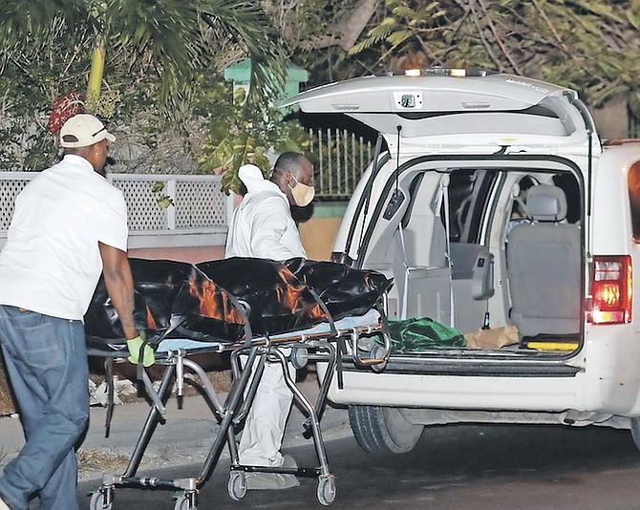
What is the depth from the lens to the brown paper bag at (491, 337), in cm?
1914.1
